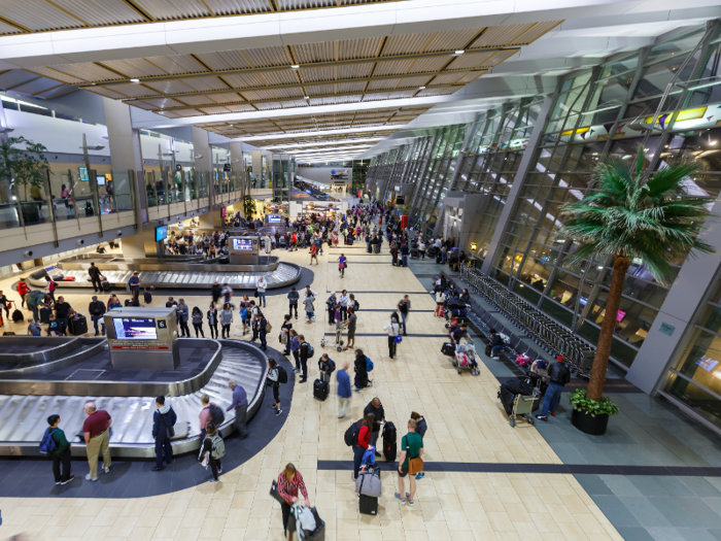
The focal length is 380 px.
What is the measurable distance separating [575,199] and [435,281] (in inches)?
248

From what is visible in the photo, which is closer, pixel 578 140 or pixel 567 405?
pixel 567 405

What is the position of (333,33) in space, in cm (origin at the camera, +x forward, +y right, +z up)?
(683, -49, 429)

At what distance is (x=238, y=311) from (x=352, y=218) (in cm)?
2412

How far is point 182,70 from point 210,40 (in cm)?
278

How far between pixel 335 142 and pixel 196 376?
29.2m

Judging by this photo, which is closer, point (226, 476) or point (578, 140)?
point (226, 476)

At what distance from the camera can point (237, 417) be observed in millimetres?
7195

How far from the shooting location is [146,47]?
700cm

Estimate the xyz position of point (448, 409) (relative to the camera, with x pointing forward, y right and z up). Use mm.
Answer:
(8211, 1917, -3027)

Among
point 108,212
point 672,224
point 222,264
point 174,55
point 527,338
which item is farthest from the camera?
point 222,264

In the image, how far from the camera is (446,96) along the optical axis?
15258mm

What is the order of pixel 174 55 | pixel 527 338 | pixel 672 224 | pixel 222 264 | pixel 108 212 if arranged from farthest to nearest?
pixel 222 264 > pixel 108 212 > pixel 527 338 > pixel 174 55 > pixel 672 224

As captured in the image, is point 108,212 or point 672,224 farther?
point 108,212

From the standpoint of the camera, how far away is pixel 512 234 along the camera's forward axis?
16.9 m

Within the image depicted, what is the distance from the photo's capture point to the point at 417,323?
44.6 feet

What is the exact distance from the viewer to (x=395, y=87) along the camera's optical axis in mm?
12375

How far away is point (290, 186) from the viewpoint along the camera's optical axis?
53156 mm

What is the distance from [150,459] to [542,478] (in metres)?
6.75

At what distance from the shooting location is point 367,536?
16.8 feet

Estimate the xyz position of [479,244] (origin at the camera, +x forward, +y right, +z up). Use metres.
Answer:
(20.38, 6.43, 1.39)

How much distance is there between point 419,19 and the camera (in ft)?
21.3

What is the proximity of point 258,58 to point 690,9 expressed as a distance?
9.59 metres
